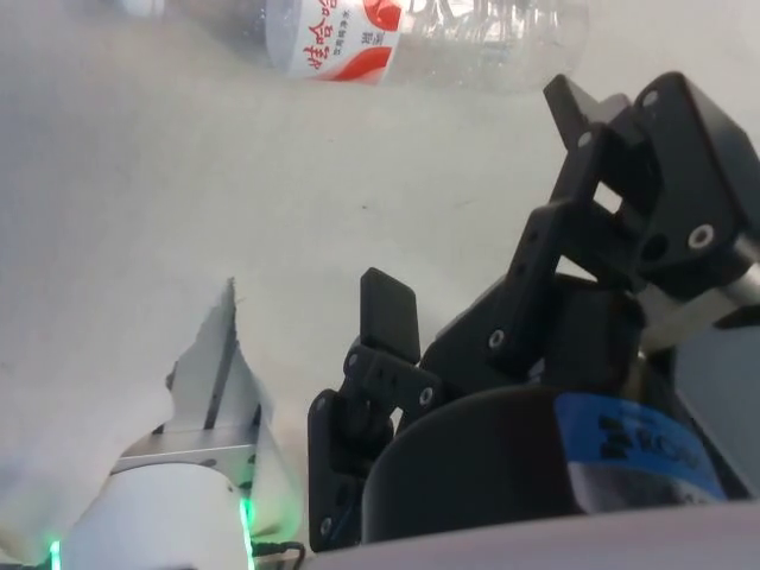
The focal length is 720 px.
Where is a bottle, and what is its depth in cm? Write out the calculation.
Location: (500, 46)
Endpoints: (267, 46), (583, 46)
Apparent size = 583 - 267 = 316 px
Real size: about 16.3 cm
Depth = focal length * real size / apparent size = 720 * 16.3 / 316 = 37.1 cm
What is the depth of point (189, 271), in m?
0.470
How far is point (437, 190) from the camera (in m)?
0.493
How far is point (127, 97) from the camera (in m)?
0.378
